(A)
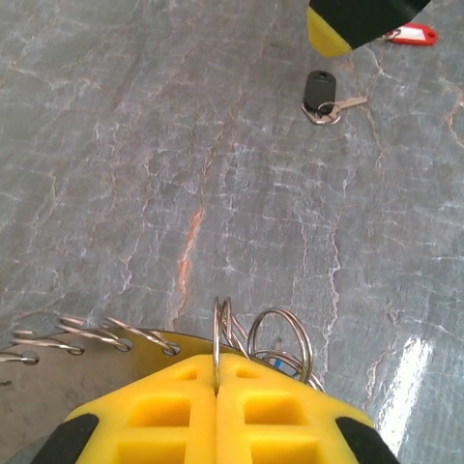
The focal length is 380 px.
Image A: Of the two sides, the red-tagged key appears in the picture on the right.
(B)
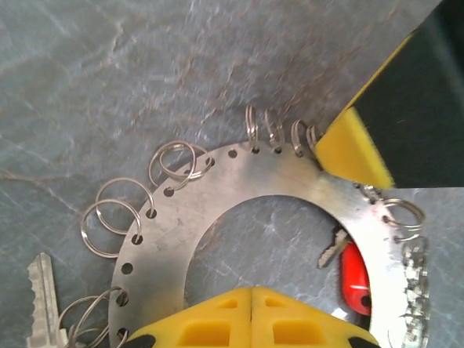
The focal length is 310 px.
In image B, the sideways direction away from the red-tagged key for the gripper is left.
